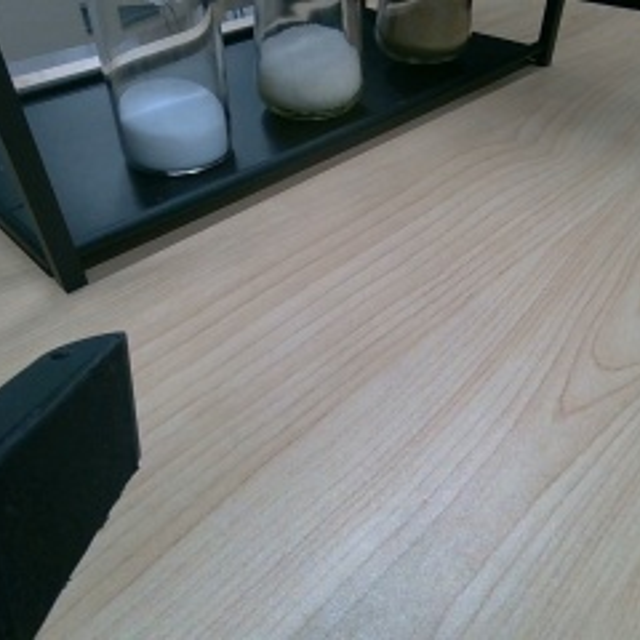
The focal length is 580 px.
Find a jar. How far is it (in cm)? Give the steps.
Pixel: (158, 33)
Edges: (111, 89), (225, 81)
Size in the image = sqrt((225 - 111)^2 + (89 - 81)^2) = 114 px
Actual size ≈ 5.3 cm
Distance = focal length * actual size / size in the image = 580 * 5.3 / 114 = 27.0 cm
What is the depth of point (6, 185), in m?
0.289
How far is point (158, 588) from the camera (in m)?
0.145
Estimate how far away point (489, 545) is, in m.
0.154
